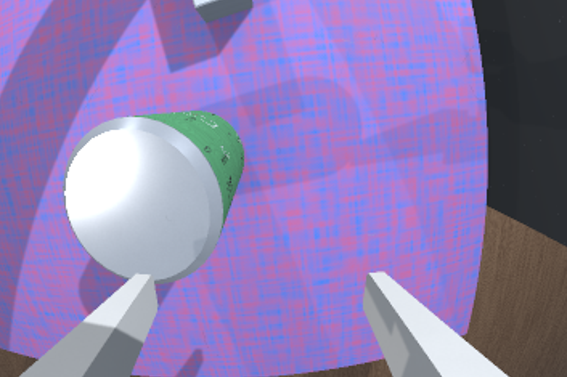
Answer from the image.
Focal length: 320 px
Query: How far off is the spot at (x=60, y=265) from the hand's fingertips?
a) 0.536 meters b) 0.248 meters
Result: b
Query: Is the can at a distance of less than 0.028 meters from the tips of the gripper fingers?
a) No b) Yes
Result: a
Query: The spot at (x=383, y=29), left or right of the fingertips, and how much?
a) 0.091 meters right b) 0.091 meters left
Result: a
Query: From the camera's perspective on the wrist, up or down to point at the spot at (x=383, y=29)?
a) up b) down
Result: a
